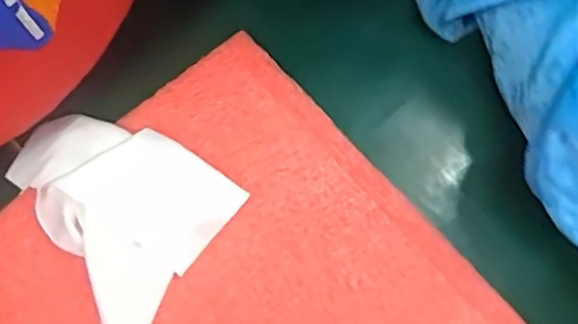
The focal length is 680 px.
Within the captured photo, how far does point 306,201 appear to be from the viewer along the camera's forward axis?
11.06 inches

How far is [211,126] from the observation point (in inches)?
11.38

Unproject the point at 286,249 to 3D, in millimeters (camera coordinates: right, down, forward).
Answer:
(-1, 35, 275)

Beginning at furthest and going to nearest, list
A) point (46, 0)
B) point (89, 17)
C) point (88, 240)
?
point (88, 240) > point (89, 17) > point (46, 0)

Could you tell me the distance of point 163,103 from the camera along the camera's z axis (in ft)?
0.951

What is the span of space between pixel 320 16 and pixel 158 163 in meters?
0.114

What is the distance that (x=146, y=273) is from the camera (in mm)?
263

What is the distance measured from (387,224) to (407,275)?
0.072 ft

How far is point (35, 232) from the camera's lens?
0.888 ft

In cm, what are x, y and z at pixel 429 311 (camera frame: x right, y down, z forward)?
(5.5, 5.8, 27.0)

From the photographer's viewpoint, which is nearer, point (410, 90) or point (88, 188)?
point (88, 188)

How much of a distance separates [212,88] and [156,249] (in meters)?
0.075

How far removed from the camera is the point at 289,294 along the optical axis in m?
0.269

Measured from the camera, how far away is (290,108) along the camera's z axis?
294 mm

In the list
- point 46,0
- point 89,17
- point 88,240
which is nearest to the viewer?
point 46,0

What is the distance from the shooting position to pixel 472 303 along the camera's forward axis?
27.2cm

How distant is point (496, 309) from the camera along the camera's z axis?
272 mm

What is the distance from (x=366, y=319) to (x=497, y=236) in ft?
0.245

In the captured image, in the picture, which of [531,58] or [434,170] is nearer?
[531,58]

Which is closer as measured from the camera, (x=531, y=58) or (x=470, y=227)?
(x=531, y=58)

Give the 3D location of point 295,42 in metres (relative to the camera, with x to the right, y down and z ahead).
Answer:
(0.003, -0.059, 0.330)

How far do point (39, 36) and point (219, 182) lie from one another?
9.4 centimetres
